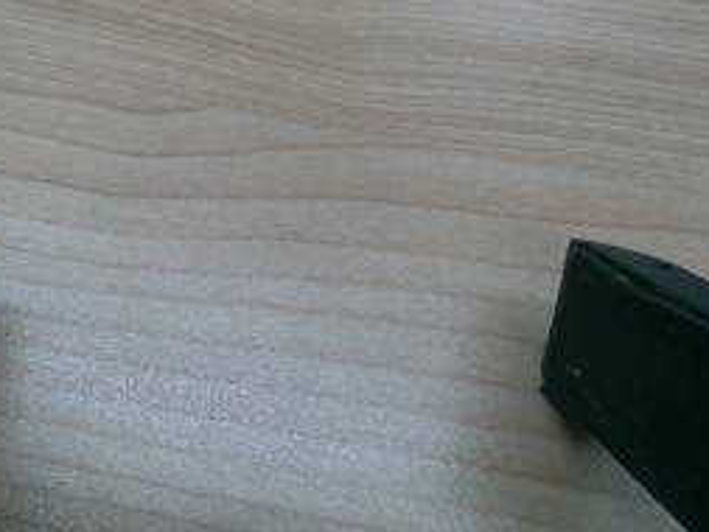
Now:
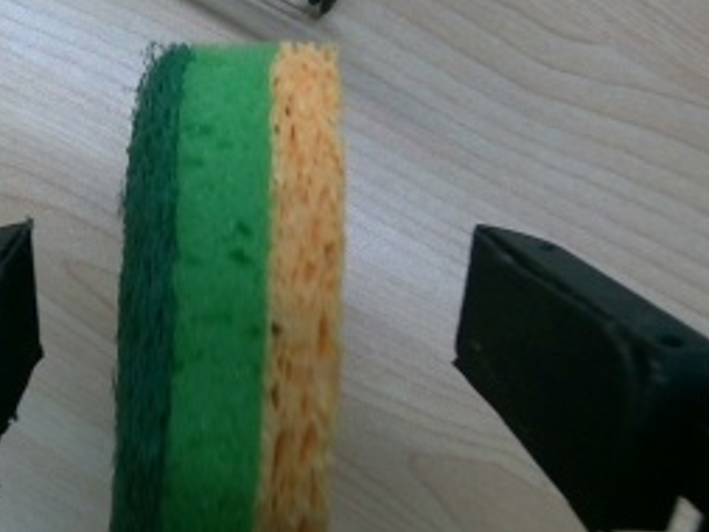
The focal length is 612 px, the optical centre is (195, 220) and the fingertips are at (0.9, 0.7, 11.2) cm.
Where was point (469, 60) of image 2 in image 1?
[15, 181]
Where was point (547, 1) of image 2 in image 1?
[117, 77]
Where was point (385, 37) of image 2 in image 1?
out of view
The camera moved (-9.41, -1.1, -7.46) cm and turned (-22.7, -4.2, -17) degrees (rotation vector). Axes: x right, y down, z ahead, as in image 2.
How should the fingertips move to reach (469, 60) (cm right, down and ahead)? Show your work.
In image 1: (15, 181)
Lens distortion: small
Without the rotation = (15, 181) rotated by (22.7, 4.2, 17) degrees = (103, -129)
Parallax in x = 103 − 469 = -366 px
Pixels from centre = 103 − 195 = -92 px
Depth = (focal length × move right − pixels from centre × move ahead) ÷ parallax = (612 × (-9.41) − (-92) × (-7.46)) ÷ (-366) = (-5758.92 − 686.32) ÷ (-366) = -6445.24 ÷ (-366) = 17.6 cm
Right of the camera ≈ 8.0 cm
Down from the camera ≈ -4.7 cm
Offset = (right, down, depth) − fingertips = (8.0, -4.7, 17.6) − (0.9, 0.7, 11.2) = (7.1, -5.4, 6.4) cm
If I closed now, would that point be between the fingertips? no
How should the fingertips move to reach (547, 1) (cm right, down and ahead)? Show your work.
In image 1: (117, 77)
Lens distortion: small
Without the rotation = (117, 77) rotated by (22.7, 4.2, 17) degrees = (246, -231)
Parallax in x = 246 − 547 = -301 px
Pixels from centre = 246 − 195 = 51 px
Depth = (focal length × move right − pixels from centre × move ahead) ÷ parallax = (612 × (-9.41) − 51 × (-7.46)) ÷ (-301) = (-5758.92 − (-380.46)) ÷ (-301) = -5378.46 ÷ (-301) = 17.9 cm
Right of the camera = (x − centre x) × depth ÷ focal length = (547 − 195) × 17.9 ÷ 612 = 10.3 cm
Down from the camera = (y − centre y) × depth ÷ focal length = (1 − 220) × 17.9 ÷ 612 = -6.4 cm
Offset = (right, down, depth) − fingertips = (10.3, -6.4, 17.9) − (0.9, 0.7, 11.2) = (9.4, -7.1, 6.7) cm
If I closed now, would that point be between the fingertips? no
